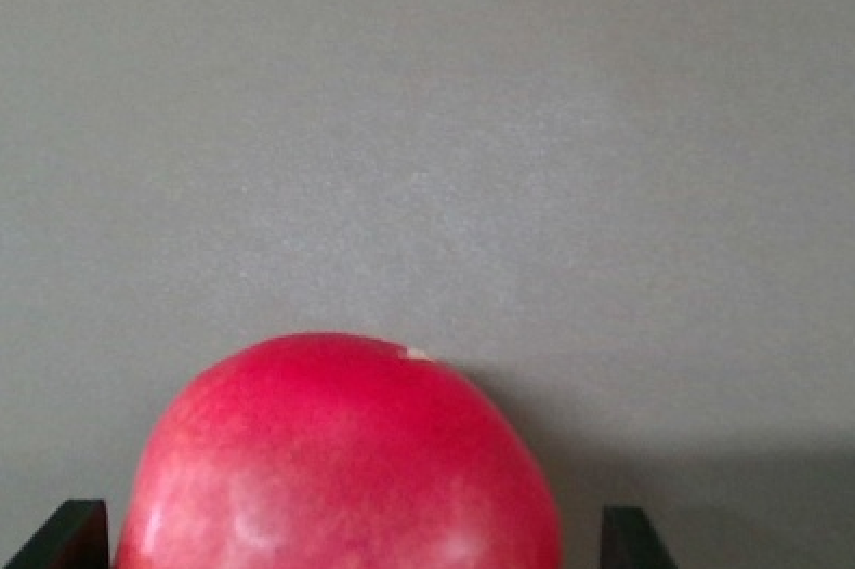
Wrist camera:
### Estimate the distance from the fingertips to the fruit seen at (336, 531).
5.0 centimeters

